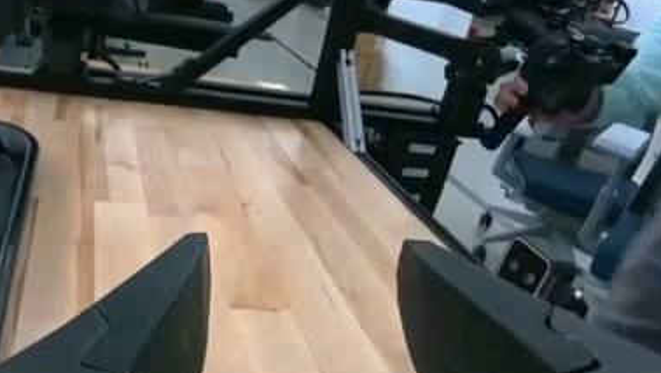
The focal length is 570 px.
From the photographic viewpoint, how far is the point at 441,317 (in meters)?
0.09

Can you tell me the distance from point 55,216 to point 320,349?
8.30 inches

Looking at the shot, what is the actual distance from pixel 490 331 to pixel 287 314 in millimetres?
310

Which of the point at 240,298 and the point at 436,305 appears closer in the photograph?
the point at 436,305

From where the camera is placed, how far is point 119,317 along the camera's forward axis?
69mm

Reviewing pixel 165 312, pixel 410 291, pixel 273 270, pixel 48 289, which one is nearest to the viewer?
pixel 165 312

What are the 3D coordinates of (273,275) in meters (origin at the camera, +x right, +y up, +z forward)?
(-0.042, -0.063, 0.405)

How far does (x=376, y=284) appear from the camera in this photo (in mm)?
429

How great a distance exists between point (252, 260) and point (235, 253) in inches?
0.56

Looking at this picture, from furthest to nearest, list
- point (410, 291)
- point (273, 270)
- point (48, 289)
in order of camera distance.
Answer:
point (273, 270) → point (48, 289) → point (410, 291)

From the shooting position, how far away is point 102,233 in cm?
38.9

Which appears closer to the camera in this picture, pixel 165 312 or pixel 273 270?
pixel 165 312

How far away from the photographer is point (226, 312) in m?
0.36

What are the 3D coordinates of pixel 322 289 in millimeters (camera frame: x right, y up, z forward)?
(-7, -72, 405)

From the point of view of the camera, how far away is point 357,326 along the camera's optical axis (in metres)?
0.39

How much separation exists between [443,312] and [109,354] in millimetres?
50

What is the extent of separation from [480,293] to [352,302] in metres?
0.33

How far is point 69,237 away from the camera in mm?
375

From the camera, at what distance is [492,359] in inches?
3.01

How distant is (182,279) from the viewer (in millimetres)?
82

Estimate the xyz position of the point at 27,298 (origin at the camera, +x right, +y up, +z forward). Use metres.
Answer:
(-0.178, -0.066, 0.314)

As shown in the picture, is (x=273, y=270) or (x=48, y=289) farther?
(x=273, y=270)
